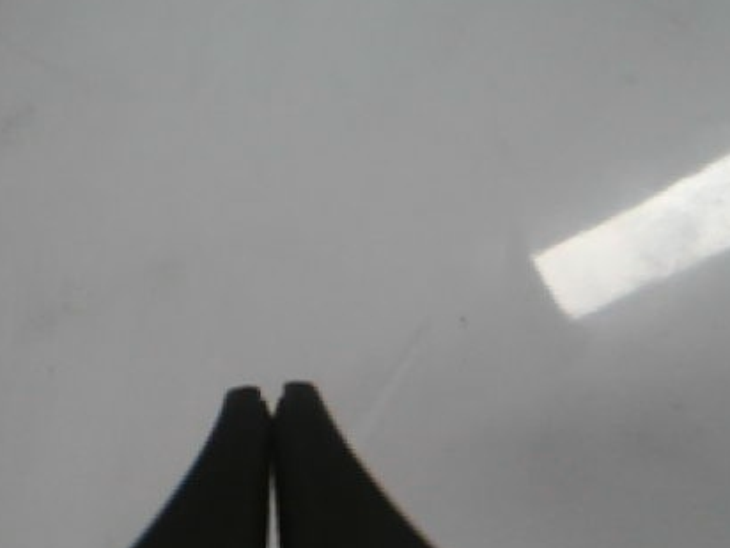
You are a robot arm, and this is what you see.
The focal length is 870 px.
### I need the approach-axis distance from the fingertips to the board at (238,71). Tell me briefly.
276mm in the pointing direction.

### Left/right offset of the board at (238,71) with respect to the end effector? Tell me briefly.
Estimate: 14mm left.

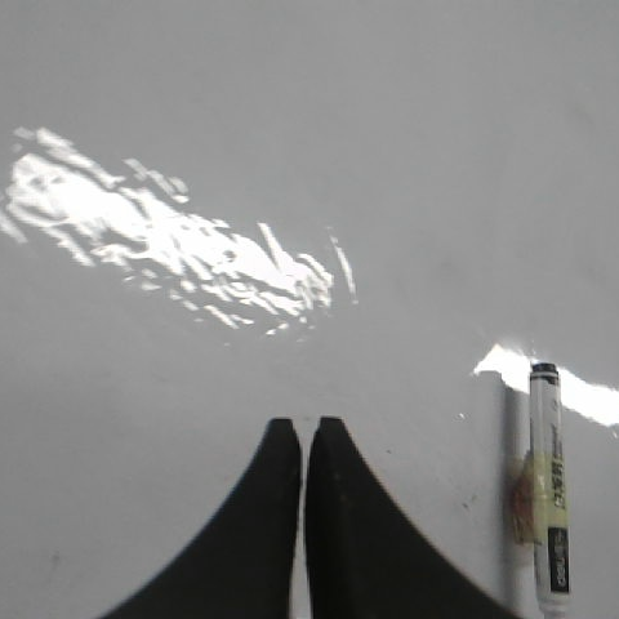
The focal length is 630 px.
### I need the approach-axis distance from the fingertips to the board at (154,490). Tell me briefly.
89mm in the pointing direction.

### Left/right offset of the board at (154,490) with respect to the end effector? Tell me briefly.
Estimate: 52mm left.

